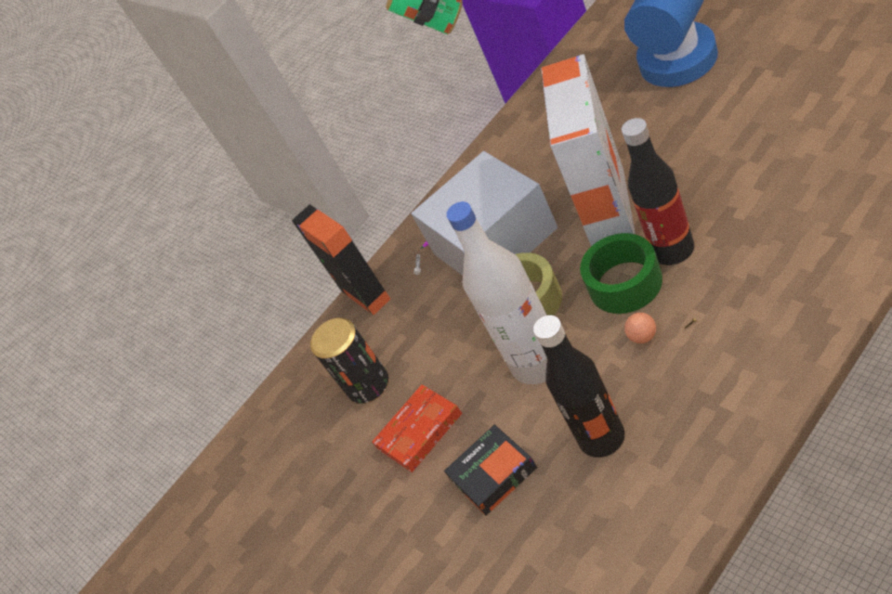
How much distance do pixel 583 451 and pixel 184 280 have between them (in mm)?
2137

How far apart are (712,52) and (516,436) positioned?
27.57 inches

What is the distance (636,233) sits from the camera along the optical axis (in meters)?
1.470

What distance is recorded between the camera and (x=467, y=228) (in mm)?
1181

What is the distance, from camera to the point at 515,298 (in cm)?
124.9

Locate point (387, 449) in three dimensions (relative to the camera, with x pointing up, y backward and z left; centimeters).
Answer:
(-20.1, -136.5, 7.6)

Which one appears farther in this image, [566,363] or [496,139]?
[496,139]

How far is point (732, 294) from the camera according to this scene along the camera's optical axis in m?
1.344

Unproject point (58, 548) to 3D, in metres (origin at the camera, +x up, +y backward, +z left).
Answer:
(-0.645, -2.672, 0.996)

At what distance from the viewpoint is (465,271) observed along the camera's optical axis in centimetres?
124.4

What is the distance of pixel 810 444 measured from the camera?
209.5 centimetres

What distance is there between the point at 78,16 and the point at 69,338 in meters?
2.024

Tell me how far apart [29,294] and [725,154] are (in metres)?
2.619

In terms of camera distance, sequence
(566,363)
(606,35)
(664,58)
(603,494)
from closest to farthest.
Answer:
(566,363) → (603,494) → (664,58) → (606,35)

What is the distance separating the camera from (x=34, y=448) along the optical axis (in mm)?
2940

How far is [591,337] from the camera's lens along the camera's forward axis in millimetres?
1385
